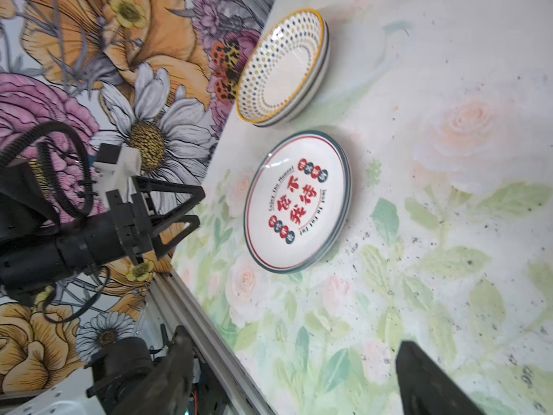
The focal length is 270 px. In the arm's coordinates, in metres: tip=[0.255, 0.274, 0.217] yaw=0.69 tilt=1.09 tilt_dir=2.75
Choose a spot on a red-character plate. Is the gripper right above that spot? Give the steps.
Red-character plate: at (297, 201)
Where the gripper would land: (450, 343)
Offset right in the picture ≈ -0.162 m
Offset up in the picture ≈ 0.176 m
Picture right, in the arm's axes = (cos(yaw), sin(yaw)) = (cos(0.69), sin(0.69)) = (0.771, 0.637)
Picture up, in the arm's axes = (-sin(yaw), cos(yaw)) = (-0.637, 0.771)
Move = offset right × picture right + offset up × picture up = -0.162 × (0.771, 0.637) + 0.176 × (-0.637, 0.771) = (-0.237, 0.033) m
Target = tip + move = (0.255, 0.274) + (-0.237, 0.033) = (0.018, 0.307) m
Distance to move = √((-0.237)² + 0.033²) = 0.239 m
Lined up (within 0.02 m)? 0.239 ≥ 0.02, so no
